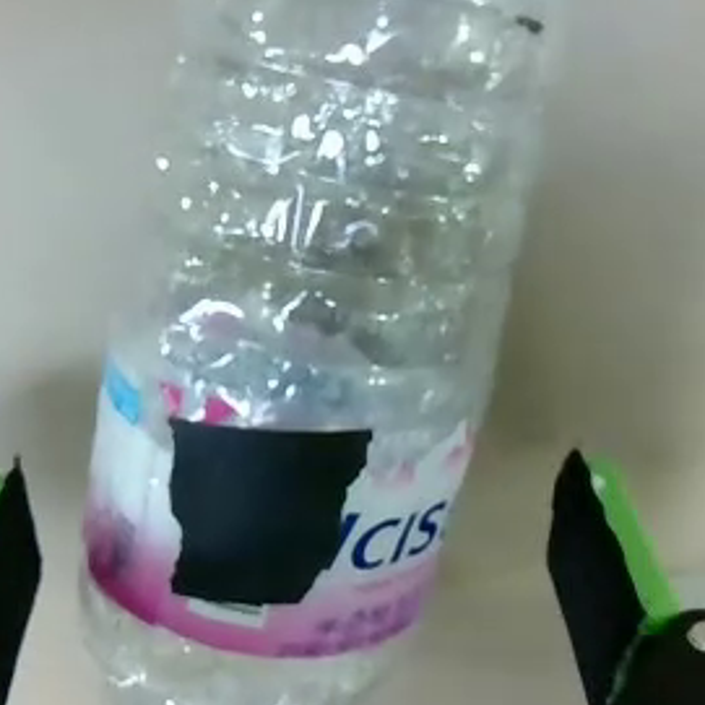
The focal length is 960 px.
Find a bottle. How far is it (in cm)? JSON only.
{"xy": [305, 342], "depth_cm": 11.0}
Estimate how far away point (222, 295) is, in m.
0.112
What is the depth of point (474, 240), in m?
0.113
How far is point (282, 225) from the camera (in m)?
0.110
